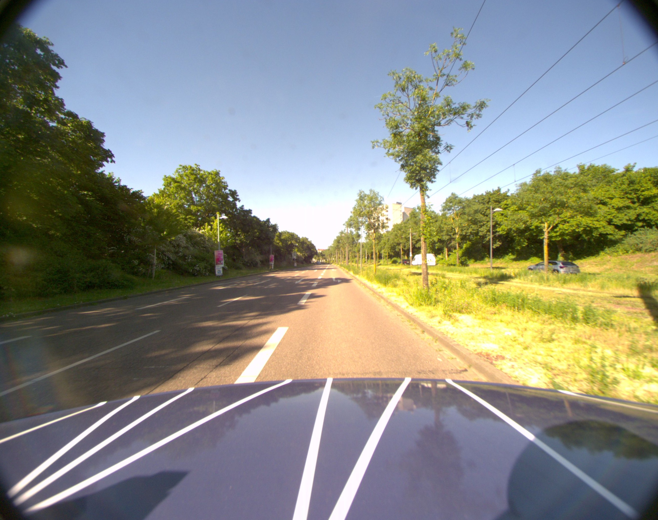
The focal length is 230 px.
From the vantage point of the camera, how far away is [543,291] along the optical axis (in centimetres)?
997

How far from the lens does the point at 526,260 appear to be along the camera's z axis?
33.3 m

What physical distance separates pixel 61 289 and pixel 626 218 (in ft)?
148

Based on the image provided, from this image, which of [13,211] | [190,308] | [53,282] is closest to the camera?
[190,308]

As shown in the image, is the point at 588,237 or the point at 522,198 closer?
the point at 522,198

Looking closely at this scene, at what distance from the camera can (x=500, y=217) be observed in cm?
3151

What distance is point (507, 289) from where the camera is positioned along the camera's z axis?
10.5 metres

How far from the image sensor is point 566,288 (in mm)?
10504

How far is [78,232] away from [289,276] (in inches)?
635

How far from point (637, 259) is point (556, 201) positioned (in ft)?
56.5

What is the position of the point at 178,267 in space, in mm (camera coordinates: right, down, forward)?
(-15053, 482, 22886)

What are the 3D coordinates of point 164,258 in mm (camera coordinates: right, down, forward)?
(-15119, -410, 21109)

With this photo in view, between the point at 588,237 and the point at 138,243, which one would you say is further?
the point at 588,237

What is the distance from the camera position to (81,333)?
6117mm

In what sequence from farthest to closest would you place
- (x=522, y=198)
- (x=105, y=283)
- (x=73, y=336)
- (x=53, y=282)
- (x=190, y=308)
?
(x=522, y=198)
(x=105, y=283)
(x=53, y=282)
(x=190, y=308)
(x=73, y=336)

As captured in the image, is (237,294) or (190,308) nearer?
(190,308)

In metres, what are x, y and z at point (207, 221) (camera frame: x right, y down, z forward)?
(-16.46, -5.49, 31.00)

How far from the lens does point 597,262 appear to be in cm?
2450

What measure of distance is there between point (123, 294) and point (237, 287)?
6.04 m

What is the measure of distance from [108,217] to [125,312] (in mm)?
13771

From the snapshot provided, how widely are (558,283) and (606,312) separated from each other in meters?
6.04

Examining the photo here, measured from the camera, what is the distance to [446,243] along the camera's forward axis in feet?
175

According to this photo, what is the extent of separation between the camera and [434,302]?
6.34 m
